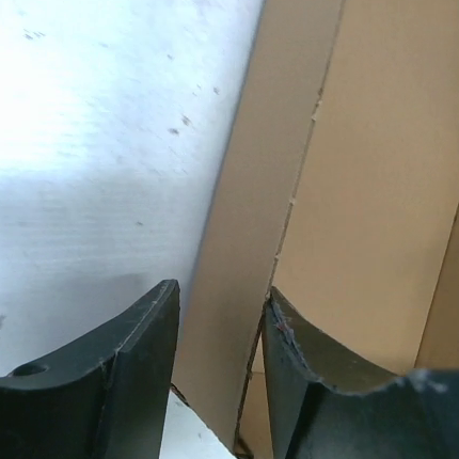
1. If the gripper were to line up with the box at <397, 186>, would it shift left or right?
right
2. Determine if the end effector, advanced 4 centimeters along its pointing direction, would still be short of the box at <397, 186>. (yes/no)
Yes.
